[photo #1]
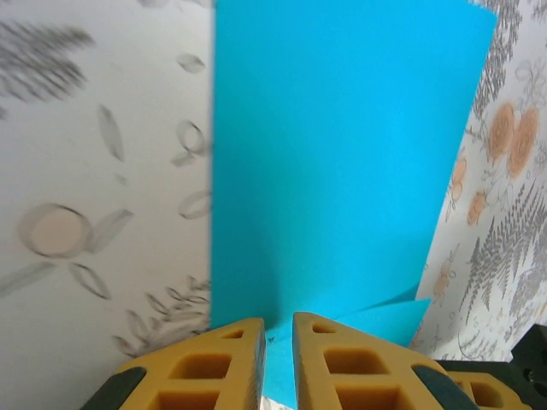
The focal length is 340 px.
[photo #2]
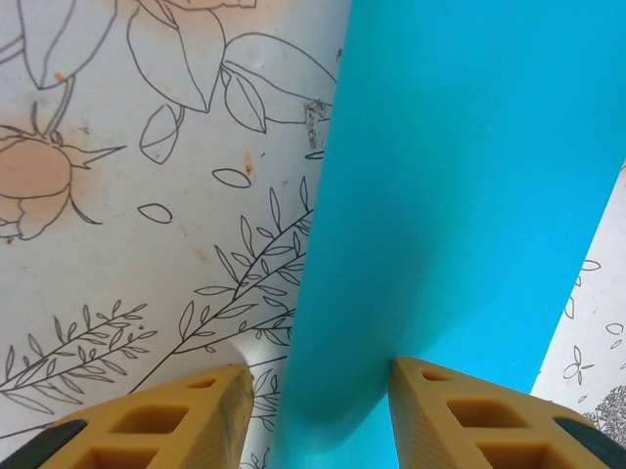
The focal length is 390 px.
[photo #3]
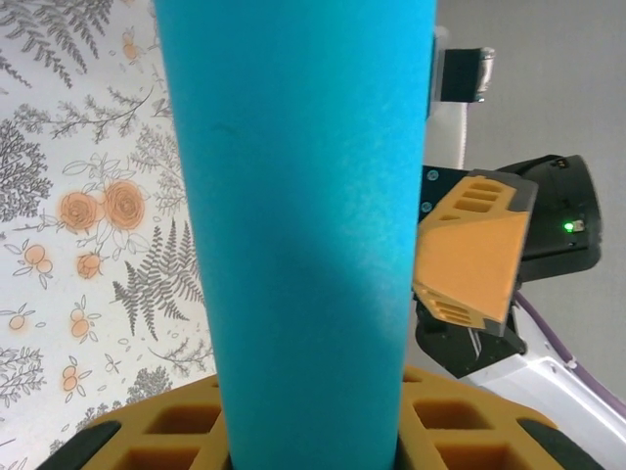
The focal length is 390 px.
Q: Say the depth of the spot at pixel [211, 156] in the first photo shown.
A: Close to 7.0 cm.
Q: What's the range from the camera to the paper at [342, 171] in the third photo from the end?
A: 9.6 cm.
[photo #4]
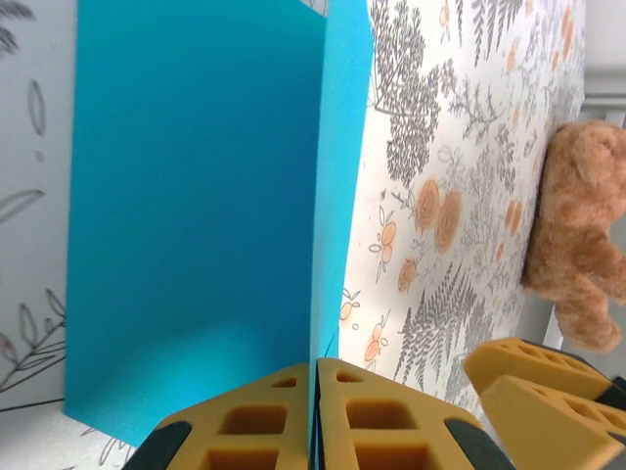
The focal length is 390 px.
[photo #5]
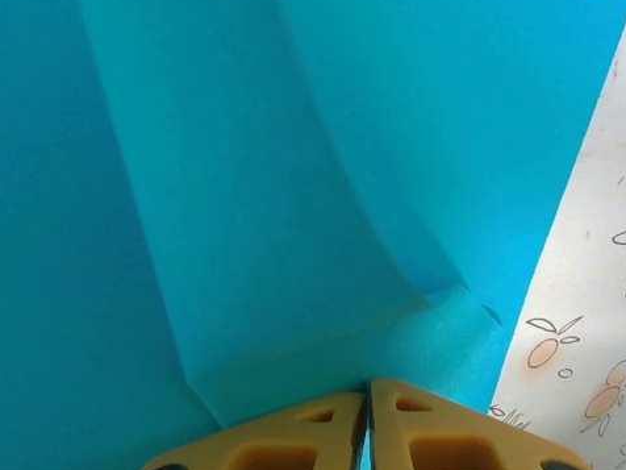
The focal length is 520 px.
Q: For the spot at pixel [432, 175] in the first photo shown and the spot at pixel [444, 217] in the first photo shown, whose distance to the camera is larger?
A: The spot at pixel [444, 217] in the first photo shown is more distant.
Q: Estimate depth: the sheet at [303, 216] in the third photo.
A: 4.2 cm or so.
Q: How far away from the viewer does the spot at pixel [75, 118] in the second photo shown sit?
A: 6.3 cm or so.
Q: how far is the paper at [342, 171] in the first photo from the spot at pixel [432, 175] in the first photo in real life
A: roughly 5.5 cm
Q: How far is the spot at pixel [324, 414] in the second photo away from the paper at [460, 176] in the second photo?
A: They're about 6.8 cm apart.
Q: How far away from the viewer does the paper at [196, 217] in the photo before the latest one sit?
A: Estimated at 9.7 cm.
